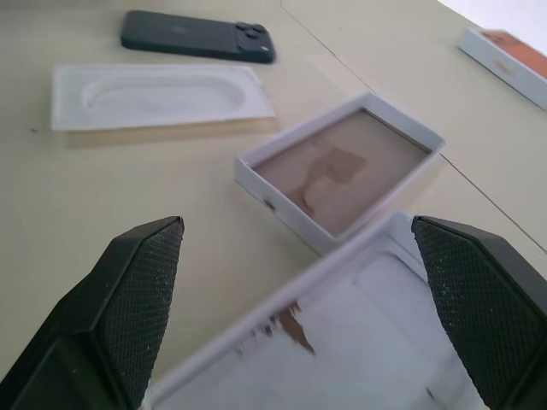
The box seen at [341, 172] is farther from the camera than the spot at pixel [333, 223] by 40mm.
The distance between the lens and the lid seen at [341, 358] is 180mm.
The spot at pixel [467, 270] sits 75mm from the camera.
In camera coordinates, the spot at pixel [311, 139] has a depth of 303mm.
As far as I can tell, the spot at pixel [129, 357] is 65mm from the camera.
When the spot at pixel [220, 32] and the spot at pixel [164, 235] are compared by camera distance, the farther is the spot at pixel [220, 32].
